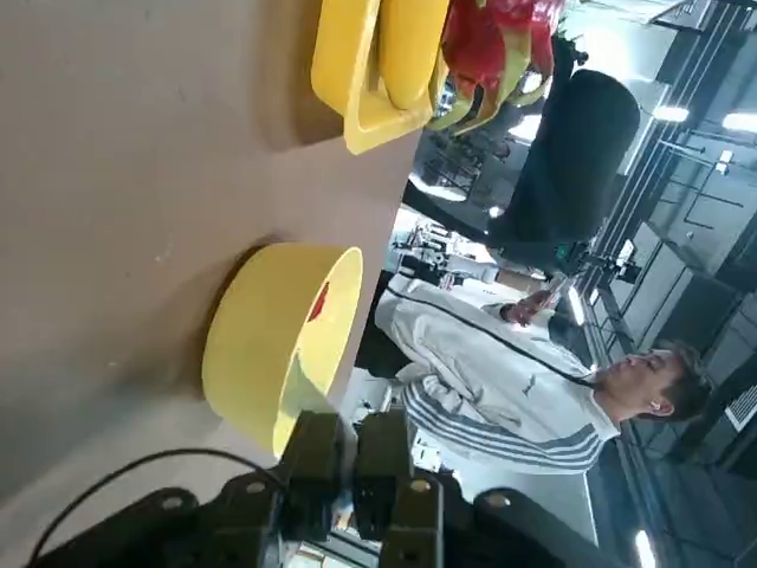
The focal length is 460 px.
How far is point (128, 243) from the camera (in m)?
0.145
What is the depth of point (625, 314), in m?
5.946
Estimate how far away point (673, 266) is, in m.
5.398
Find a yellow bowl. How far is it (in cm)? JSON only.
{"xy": [261, 328], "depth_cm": 19.9}
